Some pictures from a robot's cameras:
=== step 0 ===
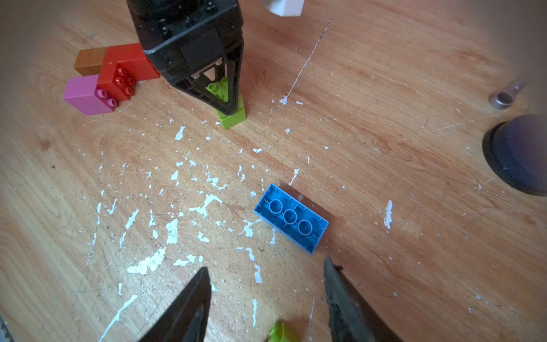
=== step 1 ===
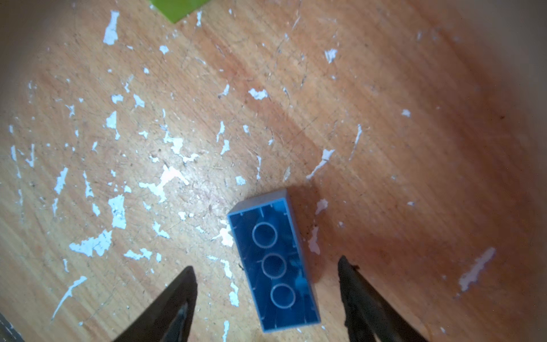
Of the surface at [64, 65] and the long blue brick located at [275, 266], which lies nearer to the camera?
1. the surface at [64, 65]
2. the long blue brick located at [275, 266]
2
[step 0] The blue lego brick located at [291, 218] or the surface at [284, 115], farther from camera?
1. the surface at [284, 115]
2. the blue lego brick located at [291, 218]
1
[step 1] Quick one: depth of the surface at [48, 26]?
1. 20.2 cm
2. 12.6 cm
2
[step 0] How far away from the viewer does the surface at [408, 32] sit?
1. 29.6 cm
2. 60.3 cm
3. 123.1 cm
1
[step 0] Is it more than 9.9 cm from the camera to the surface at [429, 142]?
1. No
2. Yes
2
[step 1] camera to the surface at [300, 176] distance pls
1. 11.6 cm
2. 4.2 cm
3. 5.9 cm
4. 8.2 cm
1
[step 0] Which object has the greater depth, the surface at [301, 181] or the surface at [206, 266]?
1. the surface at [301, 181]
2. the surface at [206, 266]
1
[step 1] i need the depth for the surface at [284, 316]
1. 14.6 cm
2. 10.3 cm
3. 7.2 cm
2
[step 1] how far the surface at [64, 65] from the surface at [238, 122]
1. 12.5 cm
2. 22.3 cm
1
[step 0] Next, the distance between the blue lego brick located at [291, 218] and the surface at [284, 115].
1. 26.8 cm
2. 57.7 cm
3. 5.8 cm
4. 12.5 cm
4
